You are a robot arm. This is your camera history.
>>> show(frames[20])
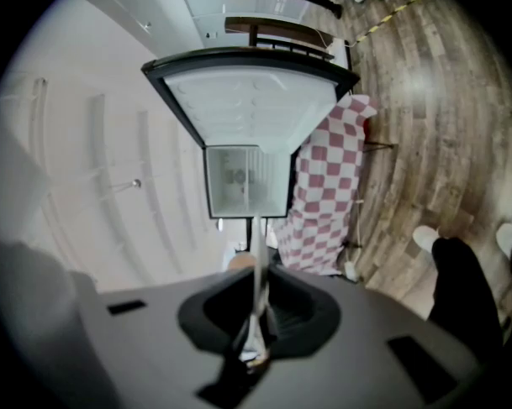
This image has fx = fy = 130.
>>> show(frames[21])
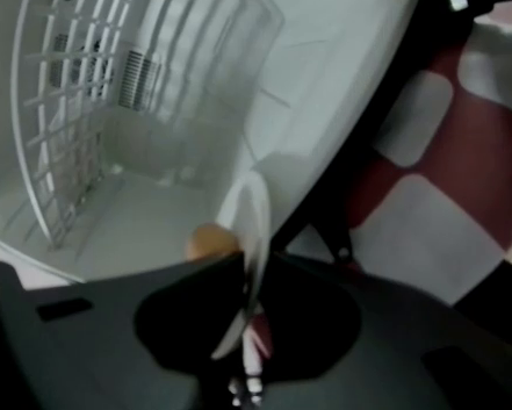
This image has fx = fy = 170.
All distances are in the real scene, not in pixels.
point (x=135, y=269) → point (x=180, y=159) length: 19.2cm
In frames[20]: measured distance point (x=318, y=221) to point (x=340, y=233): 22.3cm
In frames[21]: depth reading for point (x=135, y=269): 19.5cm
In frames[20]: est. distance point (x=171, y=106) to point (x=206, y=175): 37.5cm
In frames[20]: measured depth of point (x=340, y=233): 69.2cm
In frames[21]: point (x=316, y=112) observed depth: 10.7cm
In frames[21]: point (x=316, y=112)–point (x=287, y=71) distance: 7.9cm
